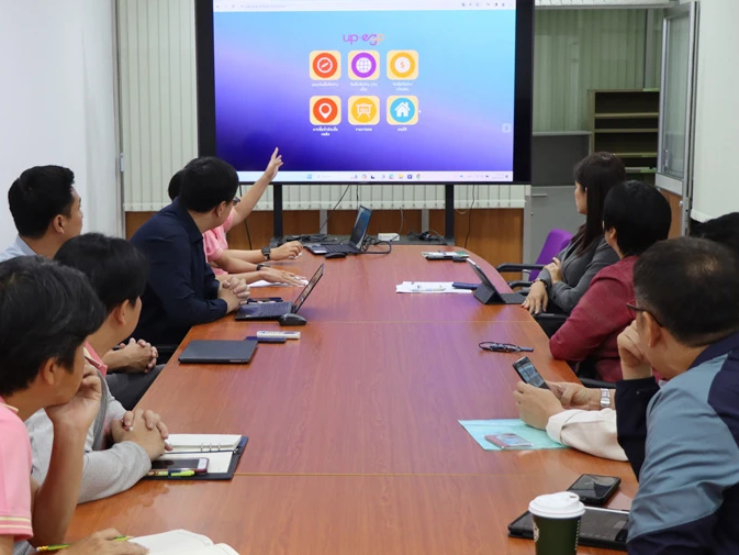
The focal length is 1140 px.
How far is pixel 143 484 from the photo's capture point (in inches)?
93.3

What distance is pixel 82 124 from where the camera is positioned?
7.10m

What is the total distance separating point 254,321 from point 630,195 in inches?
56.9

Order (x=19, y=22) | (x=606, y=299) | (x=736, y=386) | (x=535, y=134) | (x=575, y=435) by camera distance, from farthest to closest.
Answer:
1. (x=535, y=134)
2. (x=19, y=22)
3. (x=606, y=299)
4. (x=575, y=435)
5. (x=736, y=386)

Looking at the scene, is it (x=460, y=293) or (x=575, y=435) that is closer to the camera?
(x=575, y=435)

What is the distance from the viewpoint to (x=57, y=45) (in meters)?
6.51

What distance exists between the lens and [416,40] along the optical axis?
6.73m

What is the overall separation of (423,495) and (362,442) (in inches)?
15.9

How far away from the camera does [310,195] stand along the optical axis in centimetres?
806

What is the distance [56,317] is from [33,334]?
45mm

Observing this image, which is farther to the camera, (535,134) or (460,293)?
(535,134)

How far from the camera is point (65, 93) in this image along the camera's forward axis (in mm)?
6672

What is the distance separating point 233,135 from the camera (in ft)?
22.1

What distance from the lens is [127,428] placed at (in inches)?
99.4

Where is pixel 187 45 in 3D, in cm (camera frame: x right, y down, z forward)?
(-125, -158, 784)

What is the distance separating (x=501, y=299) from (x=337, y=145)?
245 centimetres

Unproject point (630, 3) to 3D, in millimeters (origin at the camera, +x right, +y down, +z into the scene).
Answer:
(1755, -1836, 7834)

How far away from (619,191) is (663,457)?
6.23ft

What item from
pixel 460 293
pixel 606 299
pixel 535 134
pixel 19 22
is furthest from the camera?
pixel 535 134

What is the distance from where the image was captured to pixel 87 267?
268 centimetres

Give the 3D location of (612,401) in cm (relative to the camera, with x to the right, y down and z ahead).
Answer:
(62, 32, 295)

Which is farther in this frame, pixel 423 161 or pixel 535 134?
pixel 535 134

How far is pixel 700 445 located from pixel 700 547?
165 millimetres
